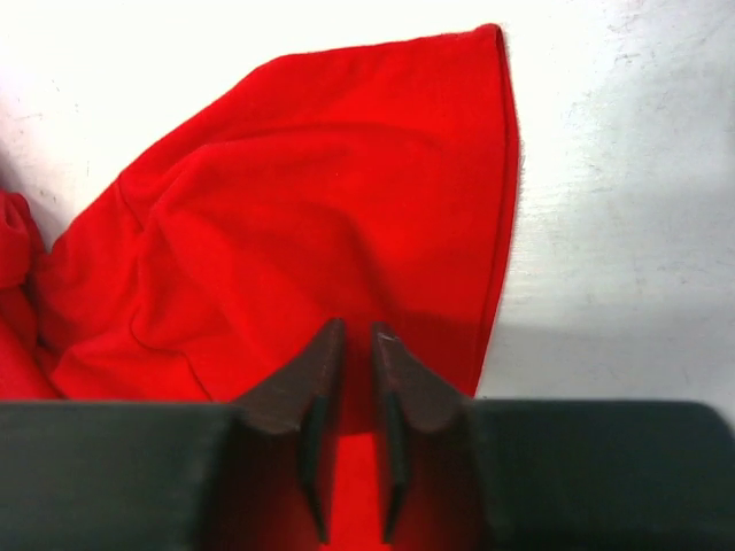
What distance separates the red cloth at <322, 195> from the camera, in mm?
172 mm
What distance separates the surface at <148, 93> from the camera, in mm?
212 mm
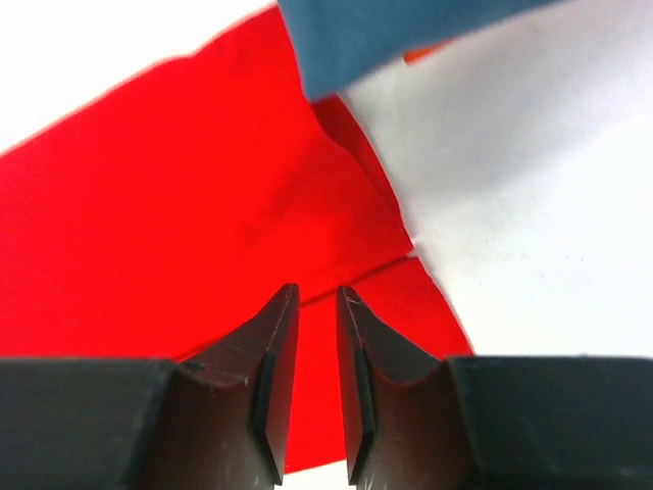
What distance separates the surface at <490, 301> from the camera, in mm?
200 mm
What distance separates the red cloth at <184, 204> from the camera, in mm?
187 mm
